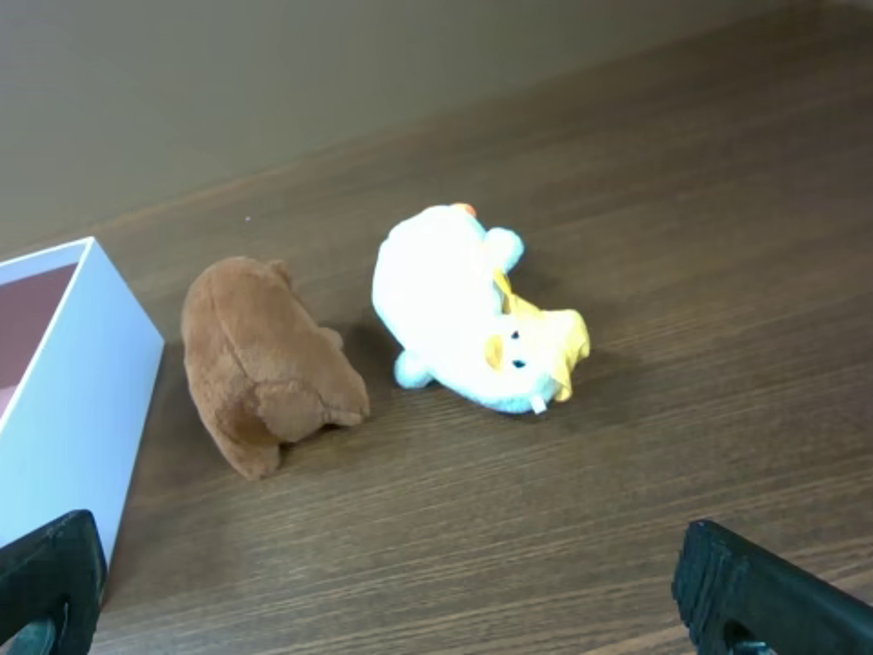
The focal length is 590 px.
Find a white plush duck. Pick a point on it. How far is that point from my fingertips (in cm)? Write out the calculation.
Where the fingertips would meet: pixel (399, 542), depth ≈ 9.5 cm
White plush duck: pixel (501, 348), depth ≈ 27.8 cm
Forward = object depth - fingertip depth = 27.8 - 9.5 = 18.3 cm
Right of the fingertips ≈ 4.8 cm
Down from the fingertips ≈ -2.4 cm
Distance = √(forward² + right² + down²) = √(18.3² + 4.8² + (-2.4)²) = 19.1 cm
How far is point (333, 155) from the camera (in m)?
0.589
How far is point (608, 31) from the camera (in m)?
0.589
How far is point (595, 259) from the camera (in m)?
0.378
